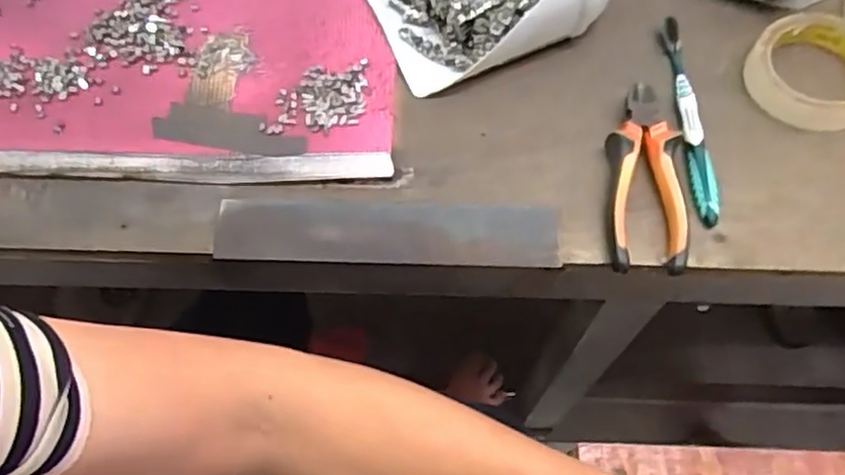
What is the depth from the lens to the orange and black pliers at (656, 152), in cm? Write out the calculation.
Opposite edges: (639, 84), (674, 274)
True span across the line of sight ≈ 14.1 cm
Span in pixels = √((674 − 639)² + (274 − 84)²) = 193 px
Focal length ≈ 660 px
Depth = focal length × true span ÷ span in pixels = 660 × 14.1 ÷ 193 = 48.2 cm
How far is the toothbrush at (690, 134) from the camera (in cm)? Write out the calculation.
Opposite edges: (669, 17), (712, 228)
True span across the line of sight ≈ 16.4 cm
Span in pixels = √((712 − 669)² + (228 − 17)²) = 215 px
Depth = focal length × true span ÷ span in pixels = 660 × 16.4 ÷ 215 = 50.3 cm
